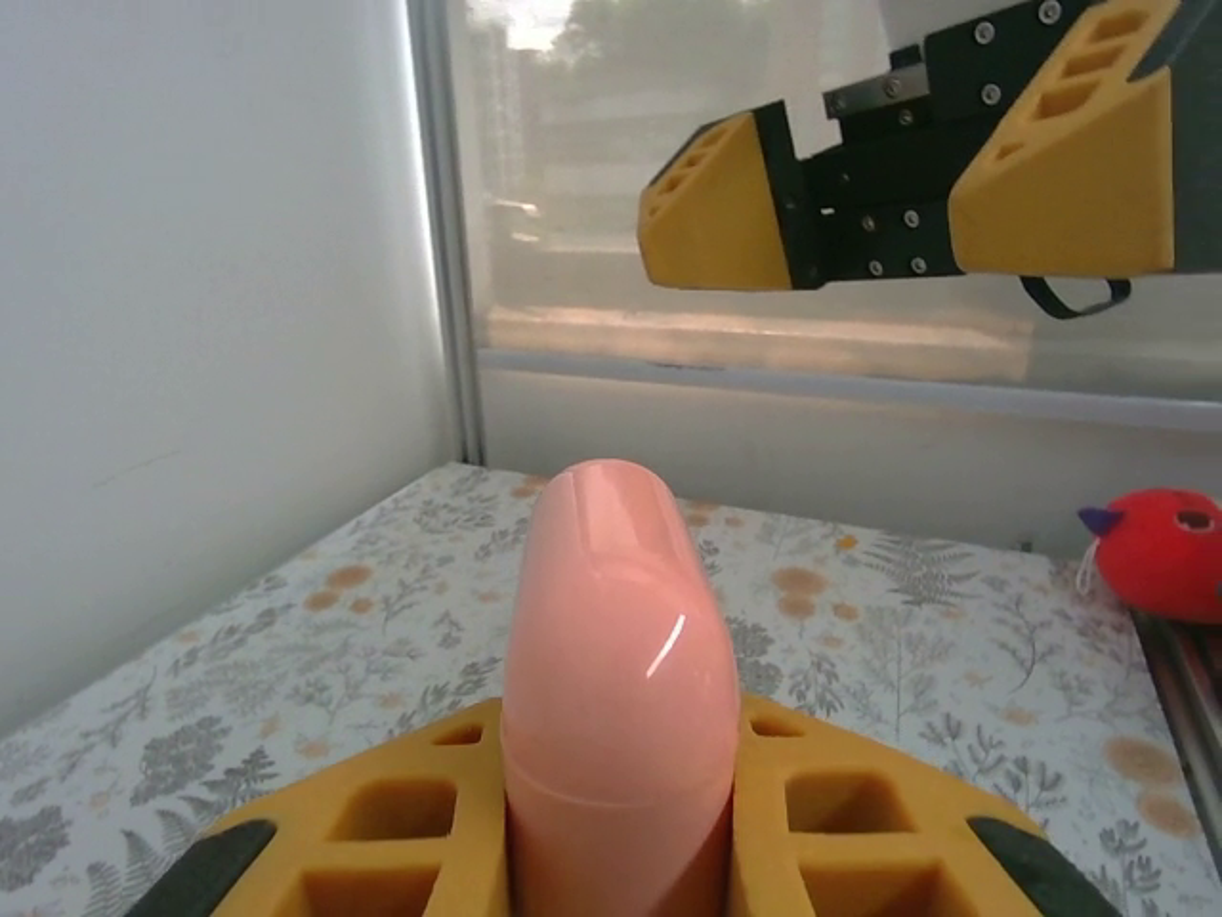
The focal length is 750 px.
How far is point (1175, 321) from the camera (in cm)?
67.4
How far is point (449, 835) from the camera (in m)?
0.07
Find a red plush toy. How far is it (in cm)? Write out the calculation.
Pixel: (1156, 549)
Edges: (1150, 490), (1150, 612)
Span in the image = 612 − 490 = 122 px
Real span ≈ 9.3 cm
Depth = focal length × real span / span in the image = 750 × 9.3 / 122 = 57.2 cm
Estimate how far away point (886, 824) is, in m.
0.07
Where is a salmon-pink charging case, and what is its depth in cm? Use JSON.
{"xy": [621, 677], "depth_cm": 6.7}
